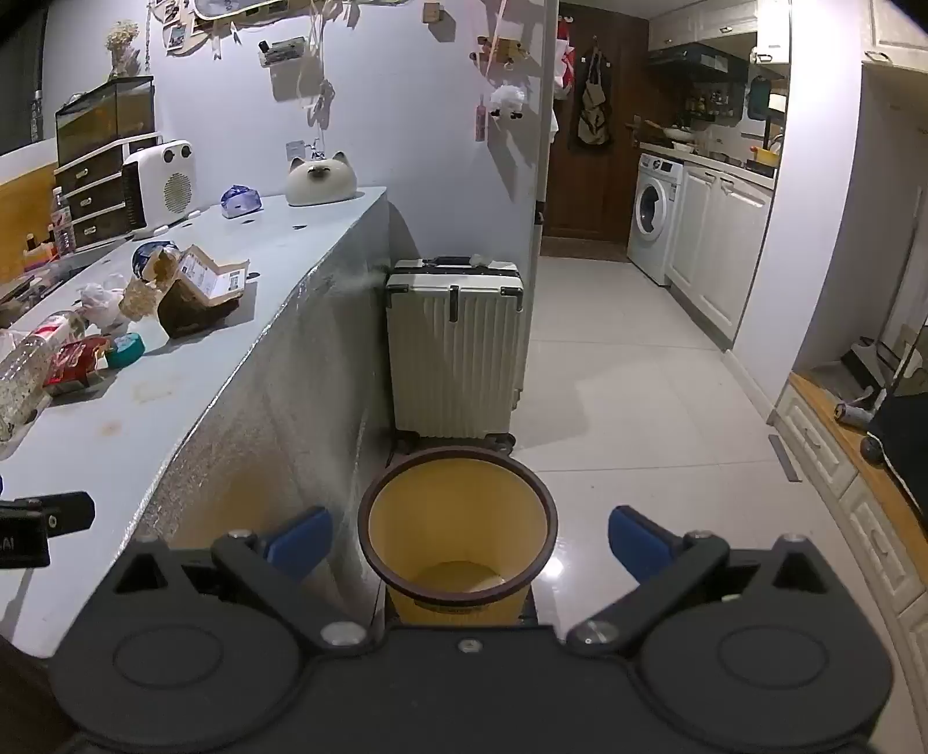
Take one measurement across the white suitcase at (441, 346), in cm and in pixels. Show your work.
Real size: about 33.3 cm
Endpoints: (389, 345), (518, 349)
Apparent size = sqrt((518 - 389)^2 + (349 - 345)^2) = 129 px
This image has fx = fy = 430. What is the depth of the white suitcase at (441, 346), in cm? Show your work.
Depth = focal length * real size / apparent size = 430 * 33.3 / 129 = 111.0 cm
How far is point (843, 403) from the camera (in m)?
1.079
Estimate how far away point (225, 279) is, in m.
0.439
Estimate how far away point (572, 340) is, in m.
1.926
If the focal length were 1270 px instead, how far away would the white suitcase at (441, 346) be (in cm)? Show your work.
Depth = focal length * real size / apparent size = 1270 * 33.3 / 129 = 327.8 cm
